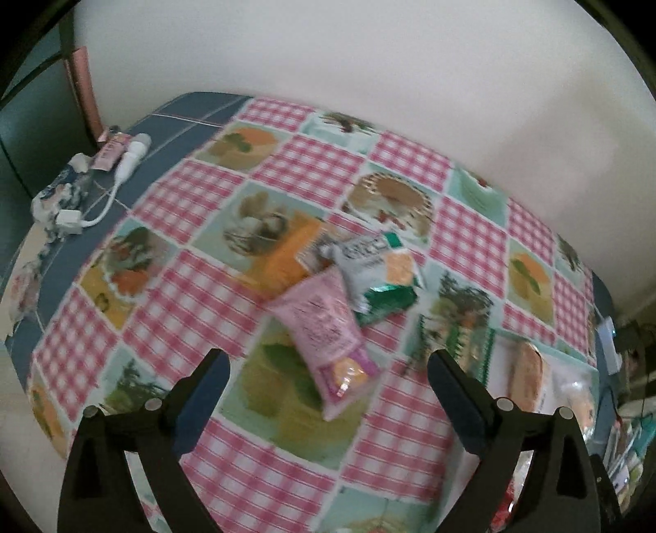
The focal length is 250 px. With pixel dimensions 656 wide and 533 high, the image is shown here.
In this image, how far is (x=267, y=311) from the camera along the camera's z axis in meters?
0.227

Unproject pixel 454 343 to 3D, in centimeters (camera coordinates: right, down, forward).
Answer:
(11.5, 5.6, 20.2)

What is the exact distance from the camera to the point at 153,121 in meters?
0.381

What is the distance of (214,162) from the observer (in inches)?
12.37

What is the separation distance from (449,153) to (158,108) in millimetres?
677

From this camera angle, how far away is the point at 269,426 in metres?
0.180

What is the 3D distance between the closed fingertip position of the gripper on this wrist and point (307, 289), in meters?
0.057

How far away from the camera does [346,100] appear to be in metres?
0.377

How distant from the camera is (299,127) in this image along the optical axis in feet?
1.163

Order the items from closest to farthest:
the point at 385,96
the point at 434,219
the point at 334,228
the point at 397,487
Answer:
the point at 397,487, the point at 334,228, the point at 434,219, the point at 385,96

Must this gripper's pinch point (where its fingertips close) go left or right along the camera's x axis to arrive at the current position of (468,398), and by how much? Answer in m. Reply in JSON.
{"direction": "right", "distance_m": 0.050}

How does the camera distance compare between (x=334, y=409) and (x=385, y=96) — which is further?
(x=385, y=96)

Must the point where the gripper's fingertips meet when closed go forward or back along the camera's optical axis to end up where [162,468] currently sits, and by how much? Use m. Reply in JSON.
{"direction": "back", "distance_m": 0.091}

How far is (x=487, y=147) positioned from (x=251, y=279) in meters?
0.428

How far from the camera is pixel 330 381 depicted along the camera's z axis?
171 millimetres

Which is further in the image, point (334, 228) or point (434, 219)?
point (434, 219)

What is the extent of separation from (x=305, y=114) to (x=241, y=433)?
45.2 centimetres

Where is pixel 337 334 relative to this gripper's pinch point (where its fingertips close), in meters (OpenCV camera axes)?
(0.007, 0.002, 0.042)

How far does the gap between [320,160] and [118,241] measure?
300 mm

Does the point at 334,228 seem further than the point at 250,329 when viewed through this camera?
Yes

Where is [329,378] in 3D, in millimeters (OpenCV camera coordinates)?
(2, 69, 171)

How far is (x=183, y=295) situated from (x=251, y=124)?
316 mm

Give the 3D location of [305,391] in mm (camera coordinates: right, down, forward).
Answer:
(-18, 93, 198)

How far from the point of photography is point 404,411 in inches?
7.78

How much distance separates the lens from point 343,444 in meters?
0.179

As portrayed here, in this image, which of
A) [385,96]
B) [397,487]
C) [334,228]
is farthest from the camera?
[385,96]

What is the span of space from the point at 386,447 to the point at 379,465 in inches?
0.73
